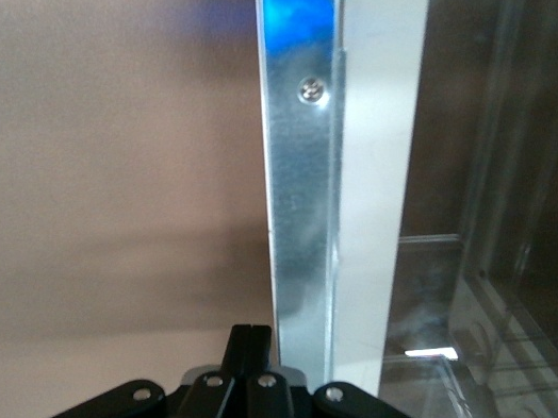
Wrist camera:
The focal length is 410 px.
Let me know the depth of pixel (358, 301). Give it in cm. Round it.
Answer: 13
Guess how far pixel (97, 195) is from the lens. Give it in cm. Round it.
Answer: 15
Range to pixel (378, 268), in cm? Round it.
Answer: 13
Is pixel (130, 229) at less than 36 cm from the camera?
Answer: yes
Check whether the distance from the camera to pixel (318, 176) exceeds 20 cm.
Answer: no
